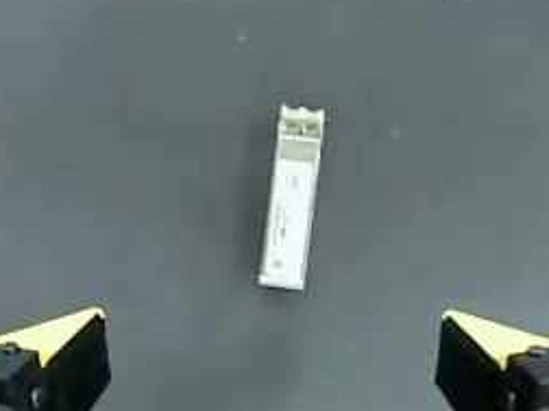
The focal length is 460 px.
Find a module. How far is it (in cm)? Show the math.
Position in the image: (293, 194)
Edges: (280, 289), (303, 107)
Size in the image = √((303 − 280)² + (289 − 107)²) = 183 px
Actual size ≈ 5.7 cm
Depth = focal length × actual size / size in the image = 460 × 5.7 / 183 = 14.3 cm
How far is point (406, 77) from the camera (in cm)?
15.0
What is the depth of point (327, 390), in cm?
13.3
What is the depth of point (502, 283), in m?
0.135
